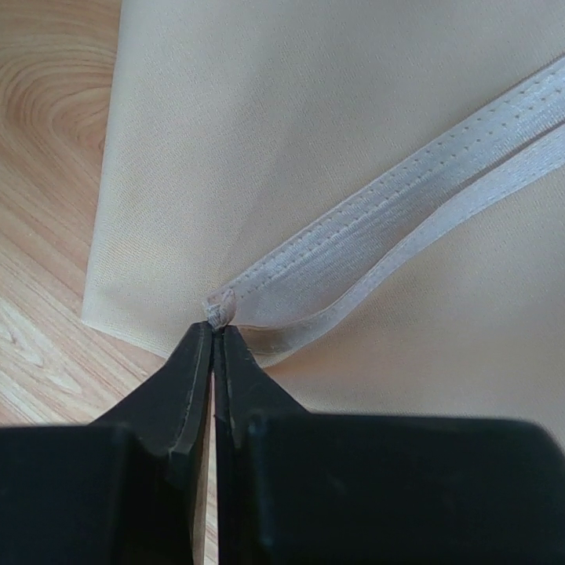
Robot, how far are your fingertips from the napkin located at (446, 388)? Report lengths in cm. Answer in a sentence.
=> The napkin located at (446, 388) is located 7.0 cm from the end effector's fingertips.
